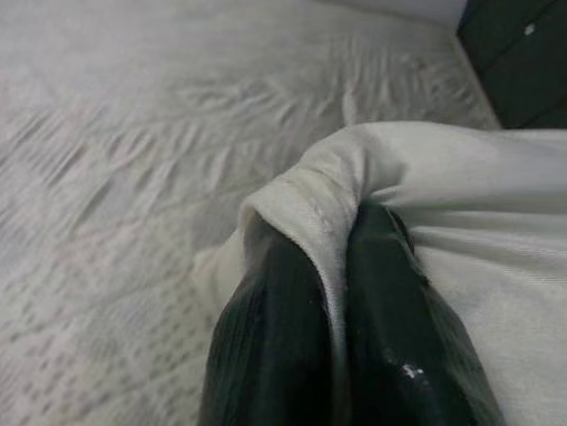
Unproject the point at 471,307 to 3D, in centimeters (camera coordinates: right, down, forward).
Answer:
(3.7, 1.8, 8.7)

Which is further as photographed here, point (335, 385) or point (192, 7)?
point (192, 7)

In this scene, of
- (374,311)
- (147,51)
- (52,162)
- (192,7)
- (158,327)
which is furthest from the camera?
(192,7)

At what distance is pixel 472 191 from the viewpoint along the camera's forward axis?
0.324ft

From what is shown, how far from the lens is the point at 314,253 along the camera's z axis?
0.069 m

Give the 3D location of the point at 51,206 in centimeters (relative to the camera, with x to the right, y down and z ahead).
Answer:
(-28.6, -0.8, 55.6)

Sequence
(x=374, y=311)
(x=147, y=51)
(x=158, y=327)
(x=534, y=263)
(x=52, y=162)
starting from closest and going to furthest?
1. (x=374, y=311)
2. (x=534, y=263)
3. (x=158, y=327)
4. (x=52, y=162)
5. (x=147, y=51)

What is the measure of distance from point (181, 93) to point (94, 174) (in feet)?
0.817

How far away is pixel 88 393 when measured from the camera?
41.5 cm

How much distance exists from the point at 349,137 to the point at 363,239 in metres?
0.039

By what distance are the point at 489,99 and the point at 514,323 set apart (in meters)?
1.000

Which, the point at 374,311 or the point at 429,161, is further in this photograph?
the point at 429,161

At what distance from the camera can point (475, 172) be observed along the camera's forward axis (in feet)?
0.335

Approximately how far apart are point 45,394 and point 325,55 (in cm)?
84.2

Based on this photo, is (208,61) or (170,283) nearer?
(170,283)

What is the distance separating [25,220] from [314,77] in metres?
0.605

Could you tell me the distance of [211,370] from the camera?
0.062 m

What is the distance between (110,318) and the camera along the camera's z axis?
0.469m

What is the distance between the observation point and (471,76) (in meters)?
1.036

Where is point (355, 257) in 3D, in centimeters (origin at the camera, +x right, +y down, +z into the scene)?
(1.1, 0.7, 6.9)

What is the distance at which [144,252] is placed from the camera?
0.534m

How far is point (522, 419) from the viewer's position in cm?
6.9
